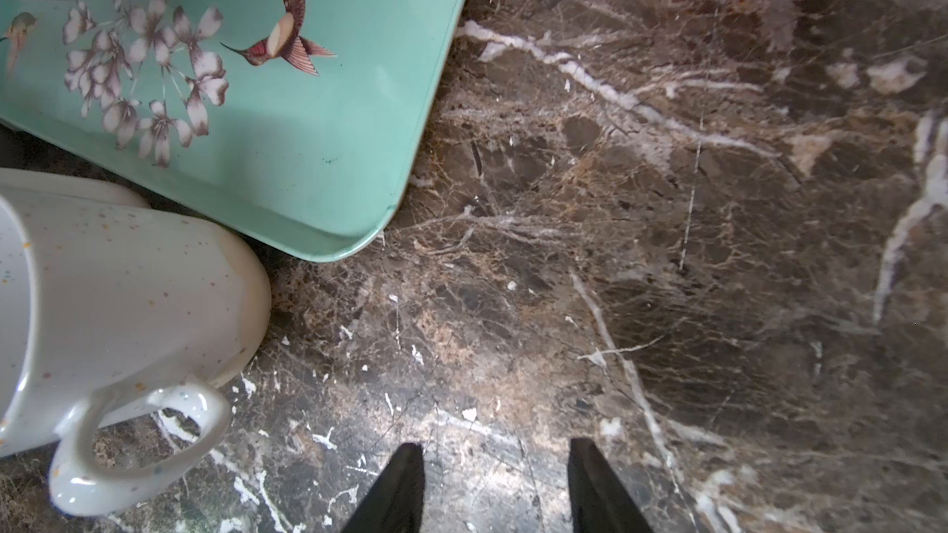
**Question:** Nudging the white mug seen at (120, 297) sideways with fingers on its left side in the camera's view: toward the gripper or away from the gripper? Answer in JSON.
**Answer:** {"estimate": "toward the gripper"}

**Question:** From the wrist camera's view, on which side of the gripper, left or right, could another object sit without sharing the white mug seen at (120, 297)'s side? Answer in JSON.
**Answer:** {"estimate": "right"}

